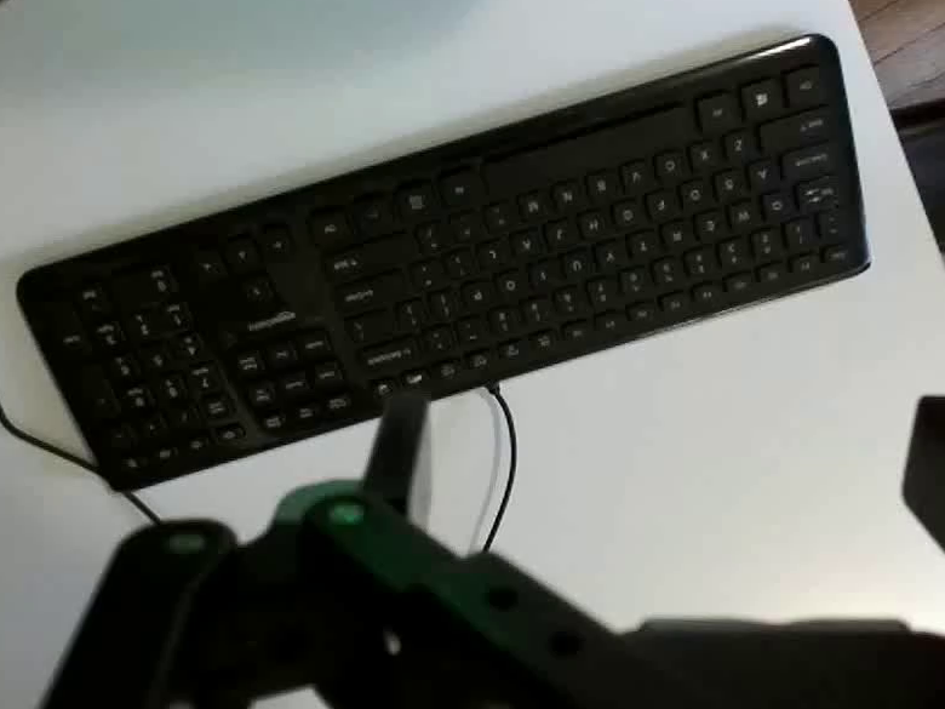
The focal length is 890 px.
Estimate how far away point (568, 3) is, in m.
0.449
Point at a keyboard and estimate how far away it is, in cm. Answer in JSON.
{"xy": [642, 211], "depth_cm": 47.9}
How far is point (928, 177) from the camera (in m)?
0.568
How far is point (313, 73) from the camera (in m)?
0.451
